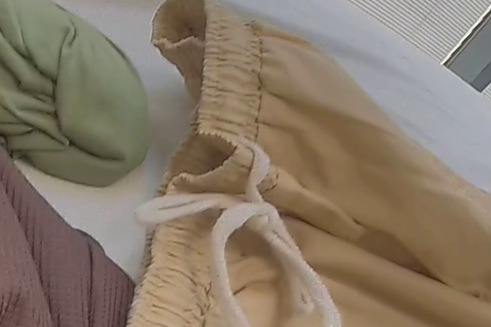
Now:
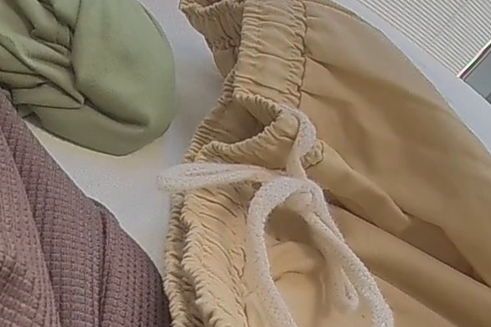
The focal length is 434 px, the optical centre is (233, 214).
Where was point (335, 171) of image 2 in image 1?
[290, 192]
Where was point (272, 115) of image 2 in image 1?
[231, 149]
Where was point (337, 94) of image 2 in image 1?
[291, 122]
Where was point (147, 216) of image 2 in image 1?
[127, 242]
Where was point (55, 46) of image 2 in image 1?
[41, 97]
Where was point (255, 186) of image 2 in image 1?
[218, 212]
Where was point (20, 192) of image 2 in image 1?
[21, 238]
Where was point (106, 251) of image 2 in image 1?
[94, 277]
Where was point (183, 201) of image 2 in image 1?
[154, 232]
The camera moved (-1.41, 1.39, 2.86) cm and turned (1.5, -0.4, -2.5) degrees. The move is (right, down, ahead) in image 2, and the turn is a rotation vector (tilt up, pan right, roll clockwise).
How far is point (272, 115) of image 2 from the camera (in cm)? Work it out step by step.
In image 1: (231, 149)
Lens distortion: small
With the camera's turn undone = (231, 149) rotated by (-1.5, 0.4, 2.5) degrees = (237, 161)
Shift in y = 161 − 115 = 46 px
Pixels from centre = 161 − 214 = -53 px
Depth = (focal length × move down − pixels from centre × move ahead) / shift = (434 × 1.39 − (-53) × 2.86) / 46 = (603.26 − (-151.58)) / 46 = 754.84 / 46 = 16.4 cm
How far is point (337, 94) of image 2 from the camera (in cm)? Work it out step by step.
In image 1: (291, 122)
Lens distortion: too large to triangulate
Depth by eye ≈ 18.1 cm
